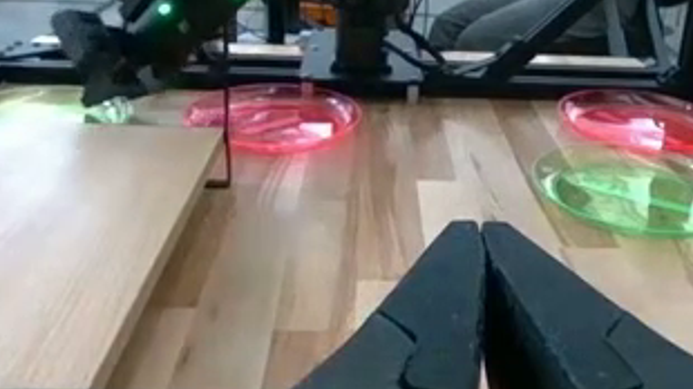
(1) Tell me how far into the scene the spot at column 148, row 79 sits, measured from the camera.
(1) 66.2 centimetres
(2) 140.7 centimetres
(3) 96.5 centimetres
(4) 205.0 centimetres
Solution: (1)
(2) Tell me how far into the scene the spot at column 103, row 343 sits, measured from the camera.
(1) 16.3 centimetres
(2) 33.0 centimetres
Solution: (2)
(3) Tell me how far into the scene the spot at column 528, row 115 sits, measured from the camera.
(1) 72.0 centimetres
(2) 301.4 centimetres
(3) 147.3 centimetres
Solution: (1)
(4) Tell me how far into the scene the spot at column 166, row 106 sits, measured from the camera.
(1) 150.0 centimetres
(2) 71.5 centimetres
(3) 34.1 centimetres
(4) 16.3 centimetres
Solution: (2)
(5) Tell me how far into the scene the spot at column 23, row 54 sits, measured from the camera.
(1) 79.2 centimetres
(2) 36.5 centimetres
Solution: (1)
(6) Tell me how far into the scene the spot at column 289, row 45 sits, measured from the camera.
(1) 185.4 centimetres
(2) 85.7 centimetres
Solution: (2)
